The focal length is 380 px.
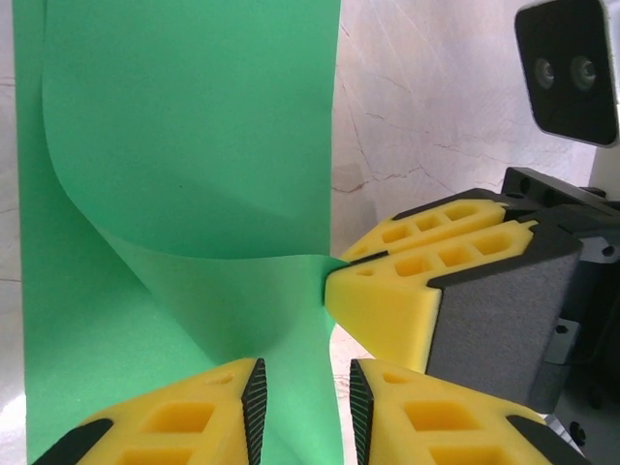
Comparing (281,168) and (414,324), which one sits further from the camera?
(281,168)

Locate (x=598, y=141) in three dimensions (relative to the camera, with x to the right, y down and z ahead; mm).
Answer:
(90, -28, 115)

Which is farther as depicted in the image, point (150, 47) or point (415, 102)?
point (415, 102)

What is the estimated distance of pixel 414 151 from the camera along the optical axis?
185 mm

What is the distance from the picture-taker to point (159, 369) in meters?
0.119

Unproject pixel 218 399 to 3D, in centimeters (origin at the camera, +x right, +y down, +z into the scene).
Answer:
(-1.6, 3.0, 6.9)

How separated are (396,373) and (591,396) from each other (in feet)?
0.248

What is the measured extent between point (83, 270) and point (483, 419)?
0.324 ft

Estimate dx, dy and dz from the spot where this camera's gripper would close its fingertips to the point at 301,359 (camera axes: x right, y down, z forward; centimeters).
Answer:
(-0.2, 1.5, 5.8)

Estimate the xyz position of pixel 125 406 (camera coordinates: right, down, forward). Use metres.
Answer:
(-0.032, 0.031, 0.067)

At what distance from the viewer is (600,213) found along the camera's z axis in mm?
108

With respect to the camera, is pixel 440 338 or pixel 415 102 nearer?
pixel 440 338

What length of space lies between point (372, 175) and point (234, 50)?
0.079 meters

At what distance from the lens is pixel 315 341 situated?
15.1 centimetres

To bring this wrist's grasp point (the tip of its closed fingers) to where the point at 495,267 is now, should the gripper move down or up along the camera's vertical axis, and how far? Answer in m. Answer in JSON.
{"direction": "up", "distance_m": 0.026}

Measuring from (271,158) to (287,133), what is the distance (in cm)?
1.1

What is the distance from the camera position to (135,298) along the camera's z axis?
111 mm

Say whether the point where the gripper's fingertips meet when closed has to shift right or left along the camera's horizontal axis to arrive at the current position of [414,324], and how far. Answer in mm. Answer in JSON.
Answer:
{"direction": "right", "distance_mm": 29}

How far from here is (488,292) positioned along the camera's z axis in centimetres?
9.8

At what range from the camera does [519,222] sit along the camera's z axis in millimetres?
115

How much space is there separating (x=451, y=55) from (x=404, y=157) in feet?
0.207

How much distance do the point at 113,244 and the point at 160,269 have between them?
15 millimetres

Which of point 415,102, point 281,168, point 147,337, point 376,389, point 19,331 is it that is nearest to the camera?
point 376,389

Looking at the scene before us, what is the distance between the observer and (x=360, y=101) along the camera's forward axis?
157mm

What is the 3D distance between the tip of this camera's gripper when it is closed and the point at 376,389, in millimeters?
25

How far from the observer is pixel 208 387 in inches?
2.90

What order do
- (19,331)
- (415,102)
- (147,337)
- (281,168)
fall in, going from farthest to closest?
(415,102) → (281,168) → (147,337) → (19,331)
